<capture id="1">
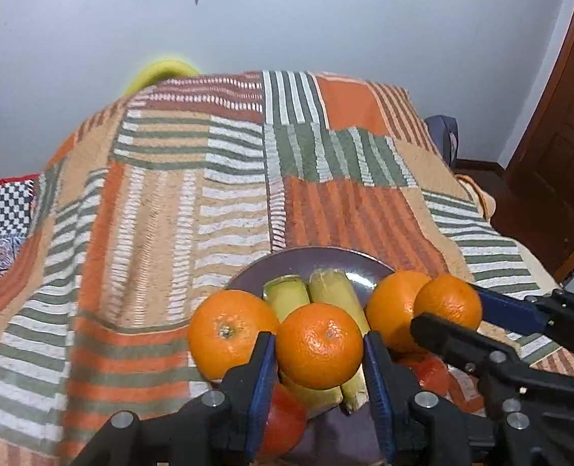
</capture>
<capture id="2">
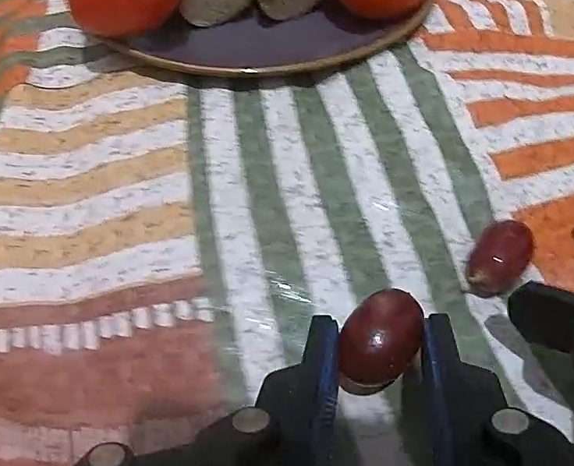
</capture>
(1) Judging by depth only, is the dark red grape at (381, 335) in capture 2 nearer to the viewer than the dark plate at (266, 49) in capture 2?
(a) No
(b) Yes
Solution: (b) Yes
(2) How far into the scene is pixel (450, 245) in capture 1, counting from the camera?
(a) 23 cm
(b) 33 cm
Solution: (b) 33 cm
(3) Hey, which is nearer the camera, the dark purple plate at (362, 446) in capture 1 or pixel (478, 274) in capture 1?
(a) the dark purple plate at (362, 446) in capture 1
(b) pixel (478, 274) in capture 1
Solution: (a) the dark purple plate at (362, 446) in capture 1
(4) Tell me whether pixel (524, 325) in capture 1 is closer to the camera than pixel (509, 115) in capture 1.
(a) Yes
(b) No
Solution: (a) Yes
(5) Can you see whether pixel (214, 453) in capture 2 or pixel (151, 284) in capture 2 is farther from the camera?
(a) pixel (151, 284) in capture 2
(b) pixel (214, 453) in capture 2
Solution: (a) pixel (151, 284) in capture 2
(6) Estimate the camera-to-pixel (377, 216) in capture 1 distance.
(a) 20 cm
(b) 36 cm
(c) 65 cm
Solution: (b) 36 cm
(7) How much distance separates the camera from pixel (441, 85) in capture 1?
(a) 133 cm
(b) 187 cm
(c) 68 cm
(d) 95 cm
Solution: (a) 133 cm
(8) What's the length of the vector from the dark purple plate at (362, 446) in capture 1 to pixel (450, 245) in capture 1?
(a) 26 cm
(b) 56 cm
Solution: (a) 26 cm
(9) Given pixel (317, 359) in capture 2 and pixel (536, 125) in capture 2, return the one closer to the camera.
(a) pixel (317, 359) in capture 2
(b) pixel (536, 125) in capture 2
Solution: (a) pixel (317, 359) in capture 2
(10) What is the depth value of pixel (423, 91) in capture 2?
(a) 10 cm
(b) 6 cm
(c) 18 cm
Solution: (c) 18 cm
